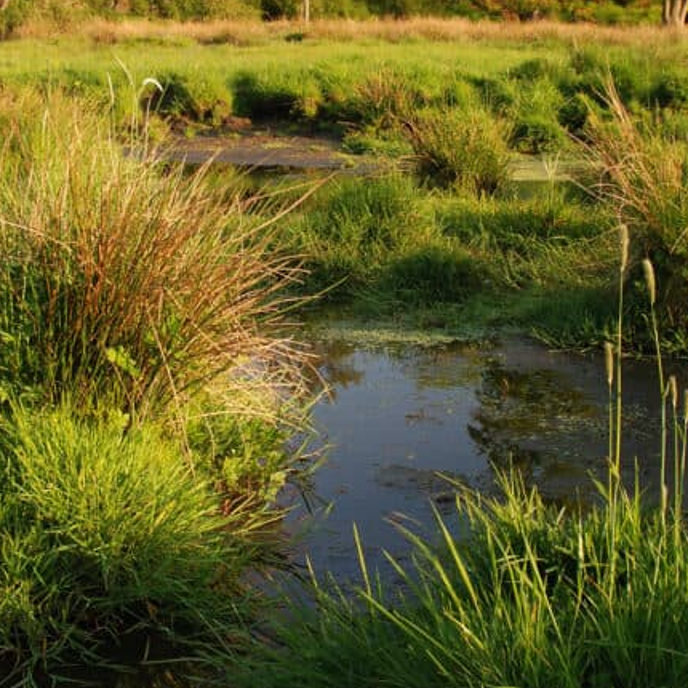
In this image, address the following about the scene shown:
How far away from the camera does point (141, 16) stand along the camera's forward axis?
35395mm

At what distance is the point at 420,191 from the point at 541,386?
4.70 m

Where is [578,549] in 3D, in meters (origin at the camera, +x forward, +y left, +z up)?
(3.12, -0.62, -0.54)

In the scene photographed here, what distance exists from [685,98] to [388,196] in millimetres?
8858

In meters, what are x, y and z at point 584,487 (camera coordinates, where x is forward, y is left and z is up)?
(4.92, -1.01, -0.60)

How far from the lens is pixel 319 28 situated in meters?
26.7

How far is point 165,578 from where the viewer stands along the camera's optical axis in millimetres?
3982

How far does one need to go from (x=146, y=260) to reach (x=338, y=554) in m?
1.40

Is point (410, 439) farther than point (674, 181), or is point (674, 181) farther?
point (674, 181)

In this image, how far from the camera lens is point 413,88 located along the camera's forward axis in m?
16.4

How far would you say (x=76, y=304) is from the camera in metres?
4.68

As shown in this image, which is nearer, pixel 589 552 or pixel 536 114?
pixel 589 552

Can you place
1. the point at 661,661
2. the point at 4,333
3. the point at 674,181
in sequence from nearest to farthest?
the point at 661,661, the point at 4,333, the point at 674,181

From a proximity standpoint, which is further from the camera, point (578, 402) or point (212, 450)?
point (578, 402)

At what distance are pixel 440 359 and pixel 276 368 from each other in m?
1.12

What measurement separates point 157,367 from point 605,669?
8.26ft

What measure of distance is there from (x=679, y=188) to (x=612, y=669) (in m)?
4.53

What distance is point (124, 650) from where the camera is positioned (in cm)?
392

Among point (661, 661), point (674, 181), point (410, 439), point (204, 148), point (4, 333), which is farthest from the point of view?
point (204, 148)

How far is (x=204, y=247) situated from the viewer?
16.3 feet

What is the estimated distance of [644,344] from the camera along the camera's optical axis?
695 centimetres

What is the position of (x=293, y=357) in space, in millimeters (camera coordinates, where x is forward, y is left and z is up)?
(5598, 242, -64)

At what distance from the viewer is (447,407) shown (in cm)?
609
